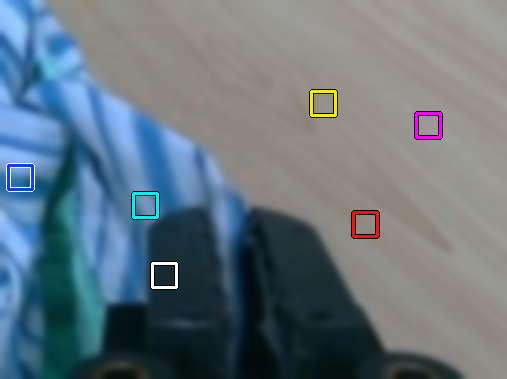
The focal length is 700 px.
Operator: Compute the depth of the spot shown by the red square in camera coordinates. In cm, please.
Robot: Around 26.9 centimetres
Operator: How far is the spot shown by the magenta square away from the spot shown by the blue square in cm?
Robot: Around 22.8 centimetres
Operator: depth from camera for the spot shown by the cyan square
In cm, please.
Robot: Around 9.3 centimetres
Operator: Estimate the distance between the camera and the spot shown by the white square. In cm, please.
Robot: Around 8.0 centimetres
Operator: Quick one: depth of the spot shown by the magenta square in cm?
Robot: Around 29.9 centimetres
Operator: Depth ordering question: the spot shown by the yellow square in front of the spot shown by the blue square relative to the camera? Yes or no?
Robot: No
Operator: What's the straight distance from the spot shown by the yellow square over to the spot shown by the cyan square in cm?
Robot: Around 20.8 centimetres
